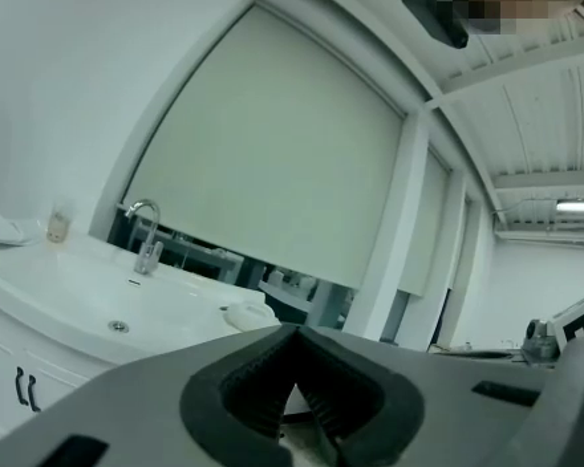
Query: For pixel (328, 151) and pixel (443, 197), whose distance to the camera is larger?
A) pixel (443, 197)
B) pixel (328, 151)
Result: A
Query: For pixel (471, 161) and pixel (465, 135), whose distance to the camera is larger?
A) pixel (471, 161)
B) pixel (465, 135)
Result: A
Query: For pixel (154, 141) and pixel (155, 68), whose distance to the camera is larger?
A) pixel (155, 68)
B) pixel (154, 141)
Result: B
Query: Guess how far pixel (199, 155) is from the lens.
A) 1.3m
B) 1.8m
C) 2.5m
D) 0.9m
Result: D
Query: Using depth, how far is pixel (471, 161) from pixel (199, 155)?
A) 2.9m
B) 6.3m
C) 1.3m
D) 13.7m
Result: A
